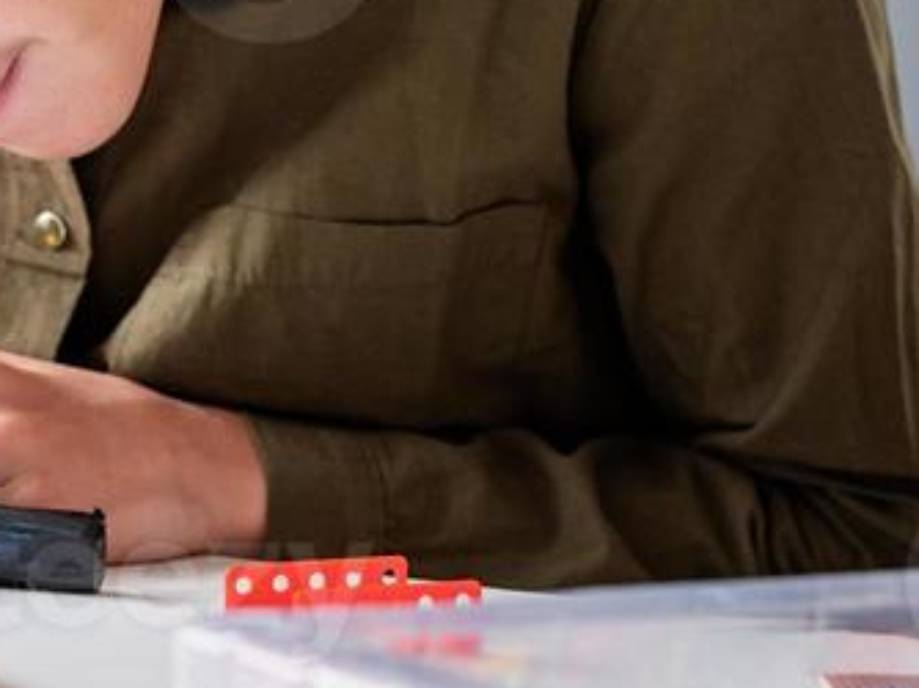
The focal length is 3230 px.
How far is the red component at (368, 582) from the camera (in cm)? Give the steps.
Endpoints: (223, 588), (474, 580)
Physical size ≈ 6.9 cm
Size in the image = √((474 − 223)² + (588 − 580)²) = 251 px
Distance = focal length × physical size / size in the image = 3230 × 6.9 / 251 = 88.8 cm
